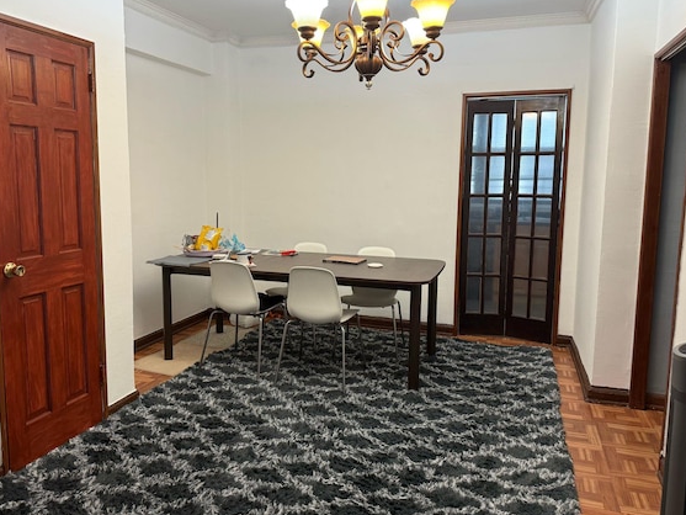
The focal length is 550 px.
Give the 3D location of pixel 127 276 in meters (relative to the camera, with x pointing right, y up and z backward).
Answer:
(-1.27, -0.11, -3.24)

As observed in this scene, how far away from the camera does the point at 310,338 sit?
185 inches

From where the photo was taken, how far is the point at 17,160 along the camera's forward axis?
8.15ft

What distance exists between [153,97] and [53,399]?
2679mm

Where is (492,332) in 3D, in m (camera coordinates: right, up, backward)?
(1.33, -0.67, -5.01)

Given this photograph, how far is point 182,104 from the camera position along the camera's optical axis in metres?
4.91

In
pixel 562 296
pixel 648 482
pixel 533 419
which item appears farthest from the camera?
pixel 562 296

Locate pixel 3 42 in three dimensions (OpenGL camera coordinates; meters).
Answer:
(-1.49, 0.94, -2.36)

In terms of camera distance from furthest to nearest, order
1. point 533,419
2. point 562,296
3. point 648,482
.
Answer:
point 562,296 > point 533,419 > point 648,482

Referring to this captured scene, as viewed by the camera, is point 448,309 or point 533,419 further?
point 448,309

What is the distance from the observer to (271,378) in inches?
150

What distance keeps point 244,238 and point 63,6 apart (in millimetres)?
3072

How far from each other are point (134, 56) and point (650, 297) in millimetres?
4031

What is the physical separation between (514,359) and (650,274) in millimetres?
1297

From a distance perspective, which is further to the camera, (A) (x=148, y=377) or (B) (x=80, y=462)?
(A) (x=148, y=377)

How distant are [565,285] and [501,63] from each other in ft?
6.34

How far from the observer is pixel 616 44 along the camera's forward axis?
3.29 meters

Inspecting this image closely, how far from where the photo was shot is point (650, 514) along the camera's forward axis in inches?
94.1

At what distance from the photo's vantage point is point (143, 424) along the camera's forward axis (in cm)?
310

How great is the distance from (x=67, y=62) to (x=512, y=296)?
385cm

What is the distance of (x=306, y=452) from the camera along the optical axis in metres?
2.82

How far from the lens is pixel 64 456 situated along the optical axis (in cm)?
274

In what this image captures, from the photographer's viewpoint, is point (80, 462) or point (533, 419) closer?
point (80, 462)
